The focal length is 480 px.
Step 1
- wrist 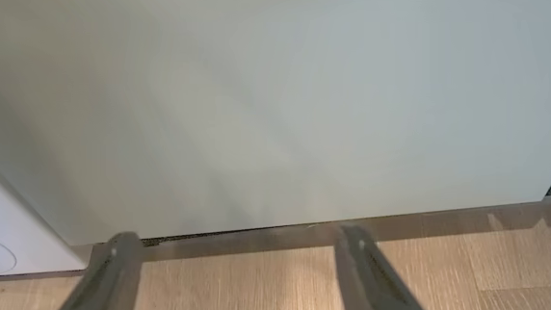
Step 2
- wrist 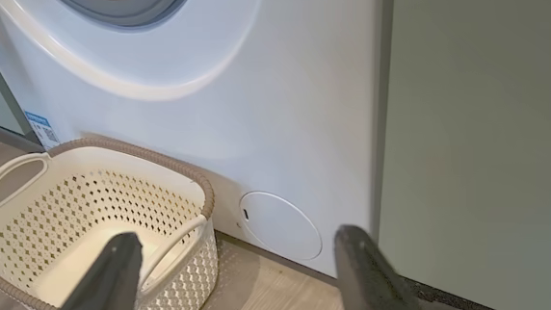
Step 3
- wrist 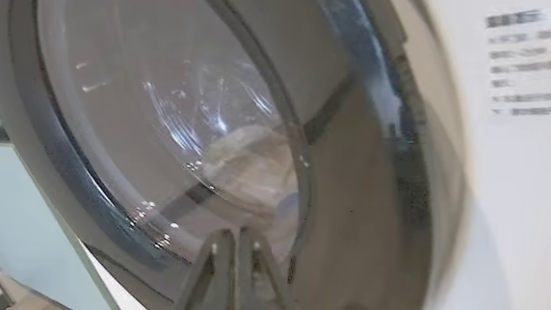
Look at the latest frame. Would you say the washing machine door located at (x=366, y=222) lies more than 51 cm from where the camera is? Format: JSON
{"answer": false}
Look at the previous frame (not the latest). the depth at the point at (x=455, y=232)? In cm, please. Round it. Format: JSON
{"answer_cm": 40}
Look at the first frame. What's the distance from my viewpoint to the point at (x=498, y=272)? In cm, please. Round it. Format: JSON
{"answer_cm": 43}
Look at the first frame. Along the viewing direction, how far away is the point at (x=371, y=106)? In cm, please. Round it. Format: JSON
{"answer_cm": 28}
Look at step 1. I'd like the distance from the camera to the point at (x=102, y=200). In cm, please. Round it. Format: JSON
{"answer_cm": 35}
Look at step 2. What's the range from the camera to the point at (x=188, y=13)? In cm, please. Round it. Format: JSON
{"answer_cm": 43}
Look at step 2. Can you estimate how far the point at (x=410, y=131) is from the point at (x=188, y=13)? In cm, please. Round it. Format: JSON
{"answer_cm": 22}
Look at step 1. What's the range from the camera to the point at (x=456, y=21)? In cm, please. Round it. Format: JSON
{"answer_cm": 24}
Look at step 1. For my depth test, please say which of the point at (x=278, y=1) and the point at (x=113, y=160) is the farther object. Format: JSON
{"answer": "point at (x=113, y=160)"}
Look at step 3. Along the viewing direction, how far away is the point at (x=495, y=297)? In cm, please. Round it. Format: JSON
{"answer_cm": 26}
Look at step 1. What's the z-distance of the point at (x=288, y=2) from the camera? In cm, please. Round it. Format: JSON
{"answer_cm": 23}
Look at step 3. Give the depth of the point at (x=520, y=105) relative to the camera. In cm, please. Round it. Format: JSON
{"answer_cm": 20}
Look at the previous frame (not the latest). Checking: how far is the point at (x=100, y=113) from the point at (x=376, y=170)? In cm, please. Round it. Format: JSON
{"answer_cm": 37}
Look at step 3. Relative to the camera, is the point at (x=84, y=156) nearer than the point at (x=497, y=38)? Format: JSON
{"answer": false}
